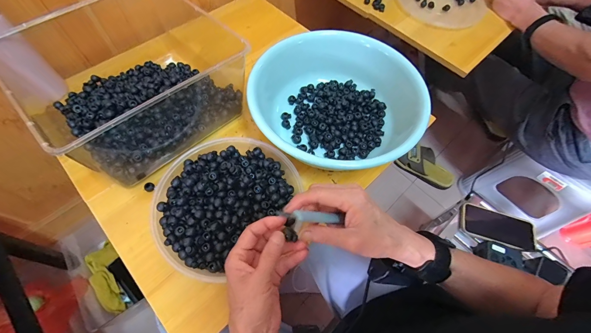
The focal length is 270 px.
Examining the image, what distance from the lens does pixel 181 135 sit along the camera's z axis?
1.467 feet

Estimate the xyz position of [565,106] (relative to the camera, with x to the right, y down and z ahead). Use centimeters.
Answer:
(65.2, -14.4, 64.9)

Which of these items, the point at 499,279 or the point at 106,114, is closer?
the point at 499,279

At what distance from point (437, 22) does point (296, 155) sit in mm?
608

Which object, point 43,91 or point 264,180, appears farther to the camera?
point 43,91

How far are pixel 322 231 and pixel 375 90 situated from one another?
0.375 metres

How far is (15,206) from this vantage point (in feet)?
2.338

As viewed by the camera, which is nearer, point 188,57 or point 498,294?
point 498,294

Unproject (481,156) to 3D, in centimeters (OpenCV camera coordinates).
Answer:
(76.7, -4.1, 110.8)

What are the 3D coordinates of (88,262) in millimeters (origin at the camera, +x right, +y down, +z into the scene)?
(-611, 282, 792)

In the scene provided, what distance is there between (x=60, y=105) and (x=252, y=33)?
17.47 inches

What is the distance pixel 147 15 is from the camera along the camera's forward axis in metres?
0.610

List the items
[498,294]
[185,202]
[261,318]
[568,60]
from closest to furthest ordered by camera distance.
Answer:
1. [261,318]
2. [498,294]
3. [185,202]
4. [568,60]

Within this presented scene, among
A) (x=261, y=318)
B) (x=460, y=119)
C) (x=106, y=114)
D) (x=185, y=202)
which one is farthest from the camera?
(x=460, y=119)

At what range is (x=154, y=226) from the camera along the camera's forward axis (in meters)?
0.389

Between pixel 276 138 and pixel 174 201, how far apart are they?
0.183 meters

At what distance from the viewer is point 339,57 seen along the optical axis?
549 millimetres

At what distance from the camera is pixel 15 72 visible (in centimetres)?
45.5

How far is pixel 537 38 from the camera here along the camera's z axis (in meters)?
0.604

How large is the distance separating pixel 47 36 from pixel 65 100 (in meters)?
0.127

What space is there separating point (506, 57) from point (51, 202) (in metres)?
1.438

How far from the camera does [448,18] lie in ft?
2.367

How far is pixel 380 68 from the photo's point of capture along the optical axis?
0.530m
